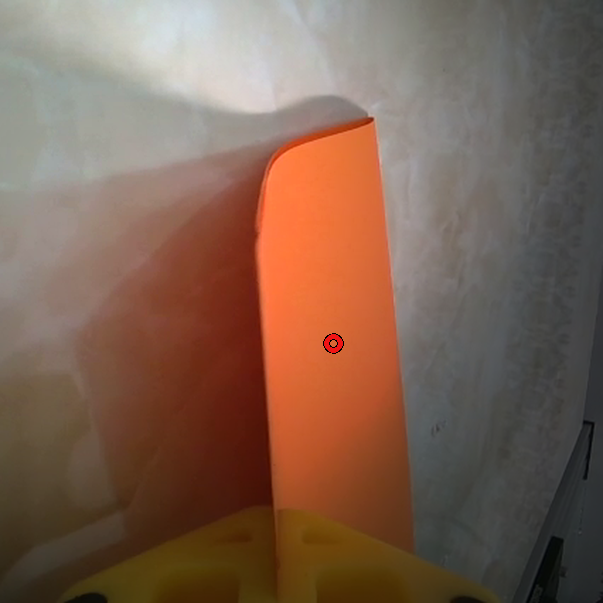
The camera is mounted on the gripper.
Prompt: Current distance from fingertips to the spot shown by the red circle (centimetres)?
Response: 4.4

